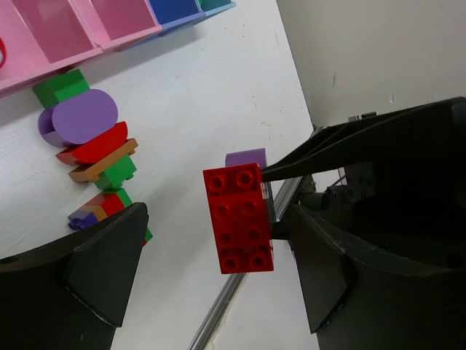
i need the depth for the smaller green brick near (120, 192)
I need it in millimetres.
About 278 millimetres.
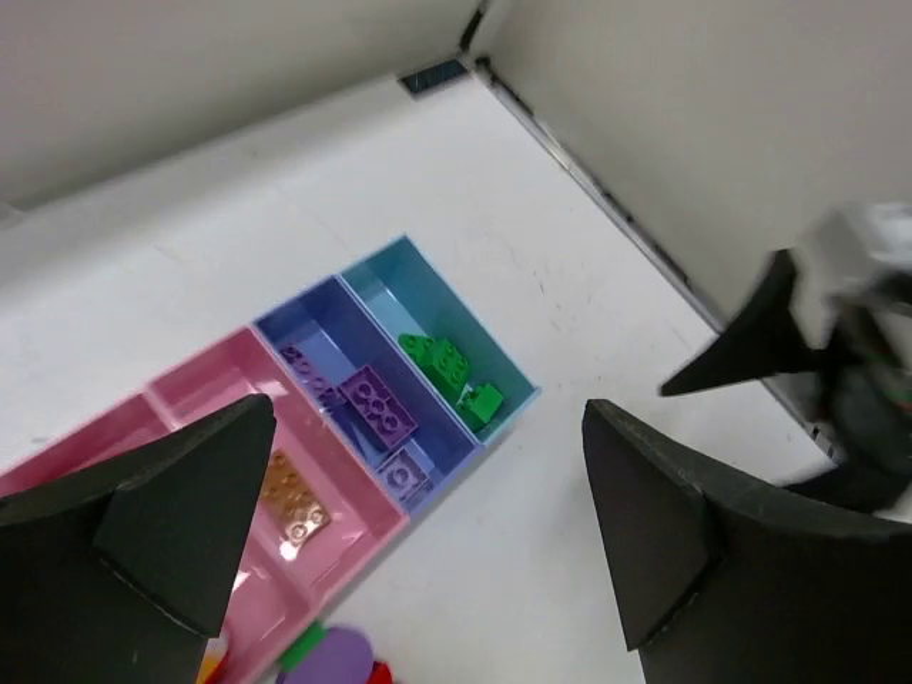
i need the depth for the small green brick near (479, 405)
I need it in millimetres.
About 460 millimetres.
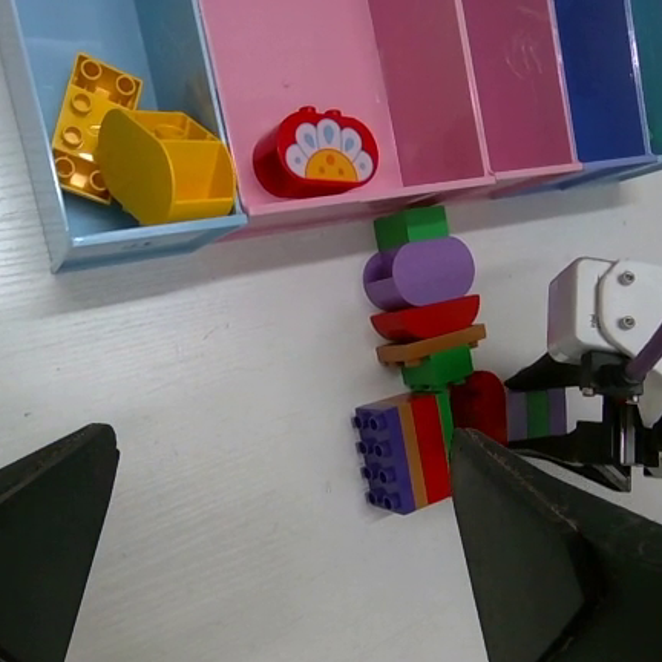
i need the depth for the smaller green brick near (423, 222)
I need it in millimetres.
About 359 millimetres.
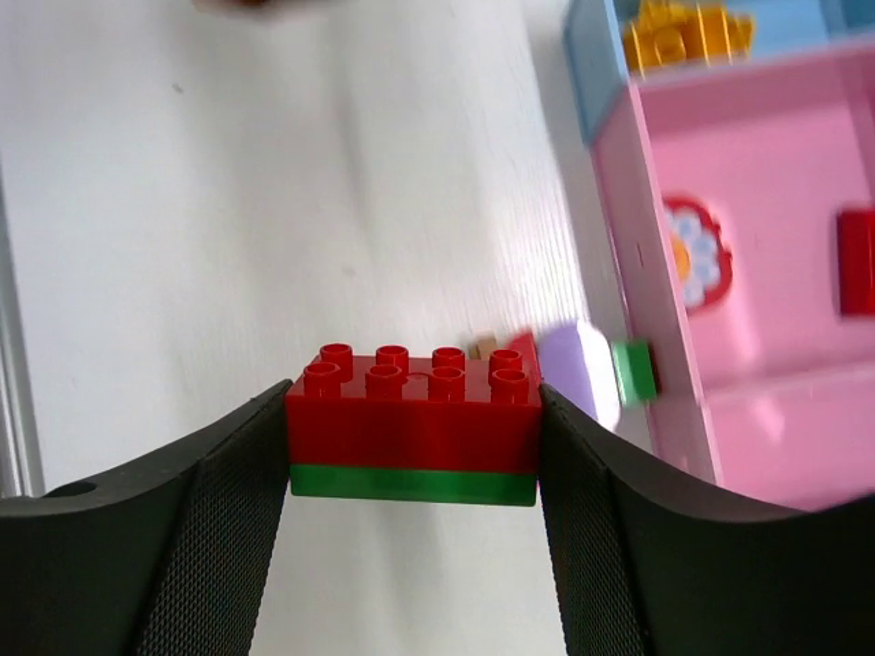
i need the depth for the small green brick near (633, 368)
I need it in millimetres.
About 278 millimetres.
